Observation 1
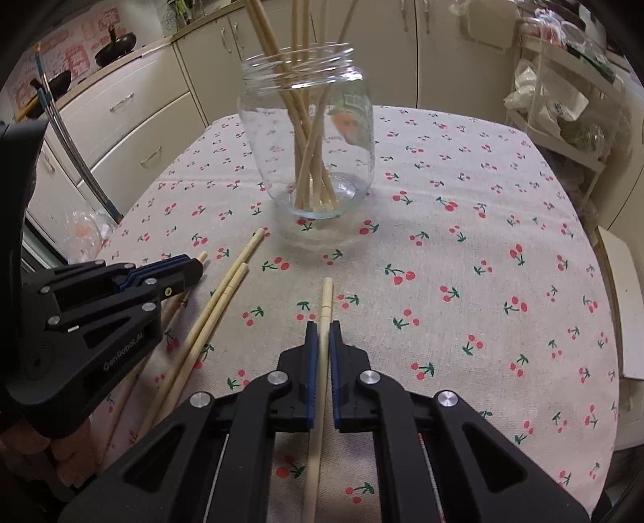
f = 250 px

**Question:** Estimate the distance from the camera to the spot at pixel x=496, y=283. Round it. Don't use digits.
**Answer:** Thirteen centimetres.

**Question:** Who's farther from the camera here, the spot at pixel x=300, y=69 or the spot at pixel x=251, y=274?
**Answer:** The spot at pixel x=251, y=274.

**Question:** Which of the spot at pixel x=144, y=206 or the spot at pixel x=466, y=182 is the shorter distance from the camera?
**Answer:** The spot at pixel x=466, y=182.

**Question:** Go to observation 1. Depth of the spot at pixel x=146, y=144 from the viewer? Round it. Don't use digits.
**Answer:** Eighty-four centimetres.

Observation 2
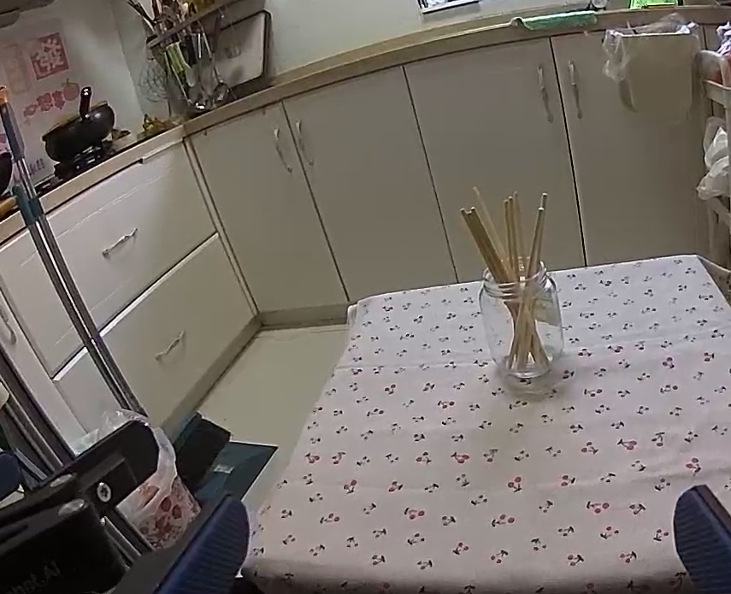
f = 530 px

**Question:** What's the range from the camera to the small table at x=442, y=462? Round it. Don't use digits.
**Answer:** Forty-eight centimetres.

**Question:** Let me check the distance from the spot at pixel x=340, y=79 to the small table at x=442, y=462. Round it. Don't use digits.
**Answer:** One hundred fourteen centimetres.

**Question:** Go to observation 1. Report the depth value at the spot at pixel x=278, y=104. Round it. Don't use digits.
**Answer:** Eleven centimetres.

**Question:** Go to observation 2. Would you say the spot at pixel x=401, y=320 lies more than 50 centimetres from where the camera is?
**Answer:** Yes.

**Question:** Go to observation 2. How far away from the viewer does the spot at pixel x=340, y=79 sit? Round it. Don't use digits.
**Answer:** One hundred thirty-three centimetres.

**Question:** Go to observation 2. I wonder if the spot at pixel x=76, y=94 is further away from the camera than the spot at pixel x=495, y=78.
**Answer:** Yes.

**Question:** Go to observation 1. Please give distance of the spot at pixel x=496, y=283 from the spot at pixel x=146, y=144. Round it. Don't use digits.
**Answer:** One hundred thirty-three centimetres.

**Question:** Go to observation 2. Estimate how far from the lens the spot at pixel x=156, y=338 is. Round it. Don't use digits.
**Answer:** One hundred forty-four centimetres.

